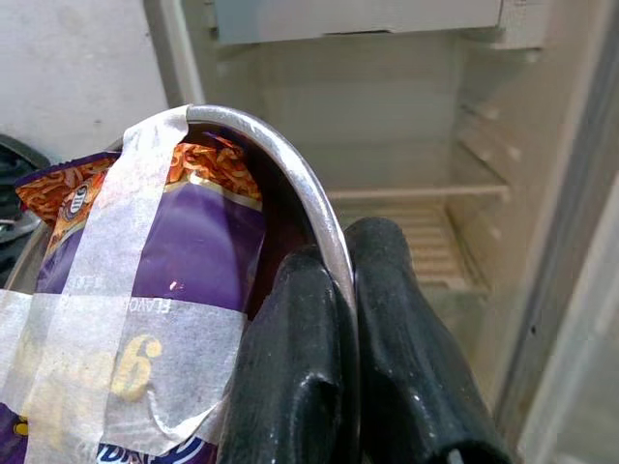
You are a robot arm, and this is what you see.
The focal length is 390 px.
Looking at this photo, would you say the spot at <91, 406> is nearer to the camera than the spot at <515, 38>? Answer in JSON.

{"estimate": true}

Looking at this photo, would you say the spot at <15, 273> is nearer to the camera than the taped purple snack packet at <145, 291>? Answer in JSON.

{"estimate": false}

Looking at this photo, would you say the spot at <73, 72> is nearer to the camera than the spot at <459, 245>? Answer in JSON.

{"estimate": false}

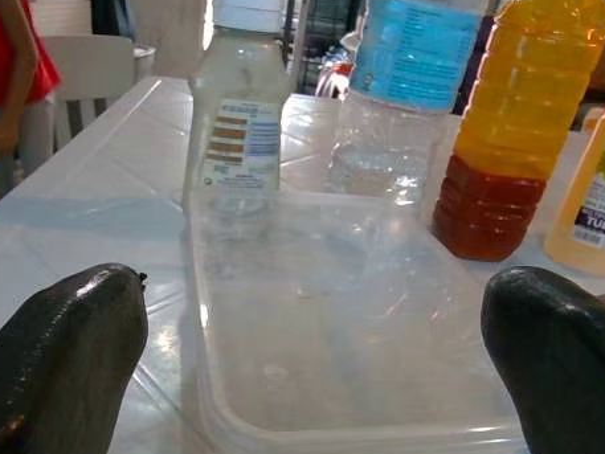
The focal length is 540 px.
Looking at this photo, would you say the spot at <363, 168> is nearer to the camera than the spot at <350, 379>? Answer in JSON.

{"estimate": false}

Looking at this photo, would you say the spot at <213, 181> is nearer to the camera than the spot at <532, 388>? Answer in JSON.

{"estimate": false}

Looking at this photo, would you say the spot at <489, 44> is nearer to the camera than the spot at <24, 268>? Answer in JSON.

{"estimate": false}

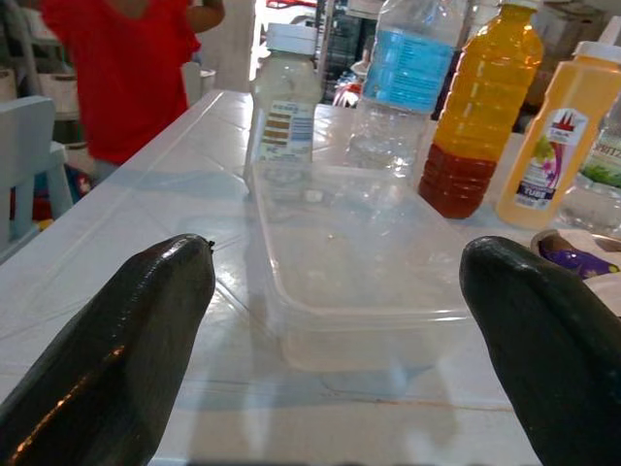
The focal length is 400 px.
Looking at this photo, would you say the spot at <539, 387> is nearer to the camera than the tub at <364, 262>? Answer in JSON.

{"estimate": true}

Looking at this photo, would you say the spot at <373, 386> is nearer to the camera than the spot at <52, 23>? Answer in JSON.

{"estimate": true}

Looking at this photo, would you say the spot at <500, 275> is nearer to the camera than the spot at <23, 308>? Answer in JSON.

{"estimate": true}

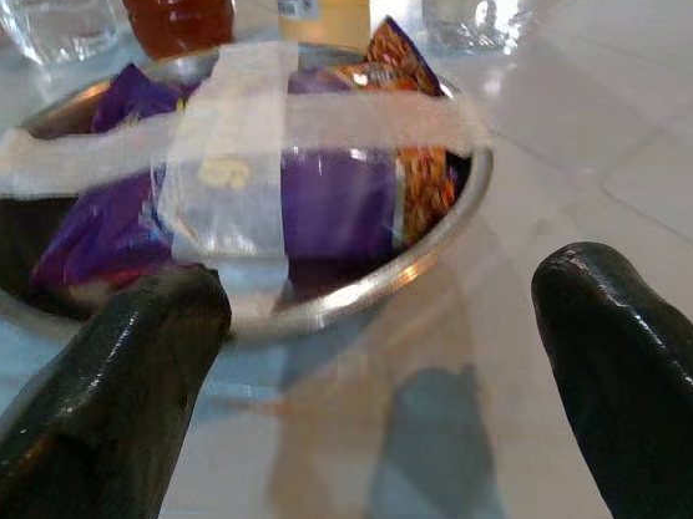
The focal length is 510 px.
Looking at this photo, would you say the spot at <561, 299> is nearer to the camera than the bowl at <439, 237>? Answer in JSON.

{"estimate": true}

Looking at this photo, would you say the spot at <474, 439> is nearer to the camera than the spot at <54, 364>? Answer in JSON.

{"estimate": false}

